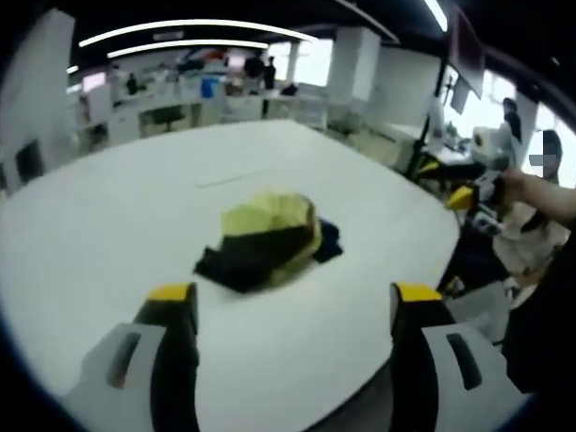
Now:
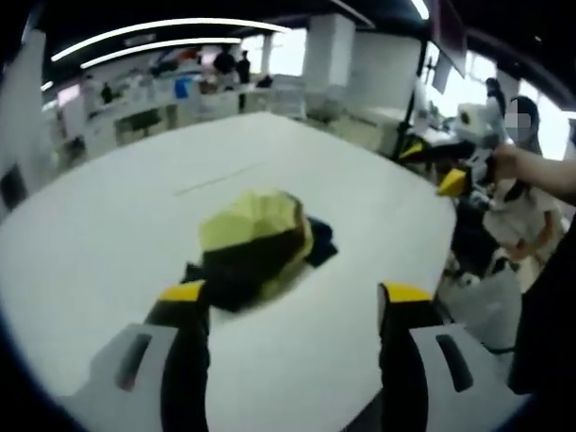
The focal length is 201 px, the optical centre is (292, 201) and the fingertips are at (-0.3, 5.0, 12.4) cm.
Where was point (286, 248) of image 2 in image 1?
[295, 241]
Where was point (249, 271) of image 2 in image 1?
[261, 257]
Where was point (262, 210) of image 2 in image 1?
[279, 207]
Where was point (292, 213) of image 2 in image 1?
[305, 213]
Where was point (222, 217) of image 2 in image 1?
[244, 209]
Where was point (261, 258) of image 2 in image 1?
[273, 248]
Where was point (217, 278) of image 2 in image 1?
[232, 261]
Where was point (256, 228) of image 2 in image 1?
[273, 221]
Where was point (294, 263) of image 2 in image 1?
[301, 257]
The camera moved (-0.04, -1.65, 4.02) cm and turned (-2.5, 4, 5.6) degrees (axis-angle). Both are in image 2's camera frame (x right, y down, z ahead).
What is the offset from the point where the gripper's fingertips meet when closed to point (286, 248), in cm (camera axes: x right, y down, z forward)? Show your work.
In image 1: (295, 241)
Lens distortion: small
With the camera's turn undone = (295, 241) rotated by (2.5, -4, -5.6) degrees = (284, 232)
Parallax in y = 232 − 248 = -16 px
Pixels from centre = 232 − 201 = 31 px
Depth = (focal length × move down − pixels from centre × move ahead) / parallax = (201 × (-1.65) − 31 × 4.02) / (-16) = (-331.65 − 124.62) / (-16) = -456.27 / (-16) = 28.5 cm
Right of the camera = (x − centre x) × depth / focal length = (286 − 292) × 28.5 / 201 = -0.9 cm
Down from the camera = (y − centre y) × depth / focal length = (248 − 201) × 28.5 / 201 = 6.7 cm
From the fingertips = (right, down, depth) − fingertips = (-0.9, 6.7, 28.5) − (-0.3, 5.0, 12.4) = (-0.6, 1.7, 16.1) cm
If I closed now, would that point be between the fingertips? no
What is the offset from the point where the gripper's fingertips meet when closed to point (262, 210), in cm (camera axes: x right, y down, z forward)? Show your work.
In image 1: (279, 207)
Lens distortion: small
With the camera's turn undone = (279, 207) rotated by (2.5, -4, -5.6) degrees = (265, 200)
Parallax in y = 200 − 210 = -10 px
Pixels from centre = 200 − 201 = -1 px
Depth = (focal length × move down − pixels from centre × move ahead) / parallax = (201 × (-1.65) − (-1) × 4.02) / (-10) = (-331.65 − (-4.02)) / (-10) = -327.63 / (-10) = 32.8 cm
Right of the camera = (x − centre x) × depth / focal length = (262 − 292) × 32.8 / 201 = -4.9 cm
Down from the camera = (y − centre y) × depth / focal length = (210 − 201) × 32.8 / 201 = 1.5 cm
From the fingertips = (right, down, depth) − fingertips = (-4.9, 1.5, 32.8) − (-0.3, 5.0, 12.4) = (-4.6, -3.5, 20.4) cm
If I closed now, would that point be between the fingertips? no
